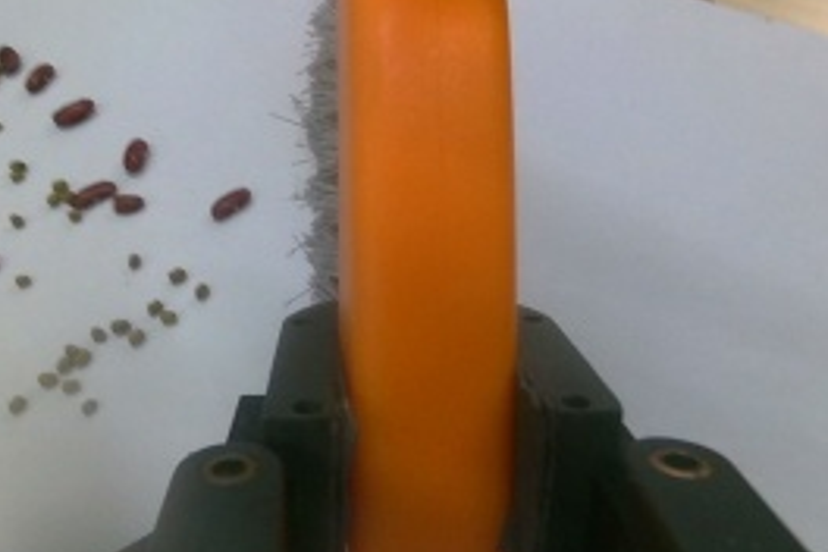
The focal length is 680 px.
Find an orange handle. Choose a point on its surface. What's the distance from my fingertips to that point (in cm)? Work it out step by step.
Where the fingertips would meet: at (404, 355), depth ≈ 11.2 cm
Orange handle: at (428, 318), depth ≈ 8.0 cm
Ahead = object depth - fingertip depth = 8.0 - 11.2 = -3.2 cm
Right of the fingertips ≈ 0.0 cm
Down from the fingertips ≈ -0.6 cm
Total distance = √(ahead² + right² + down²) = √((-3.2)² + 0.0² + (-0.6)²) = 3.3 cm
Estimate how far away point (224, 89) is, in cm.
28.3
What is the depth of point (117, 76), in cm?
29.2
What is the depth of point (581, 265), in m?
0.23
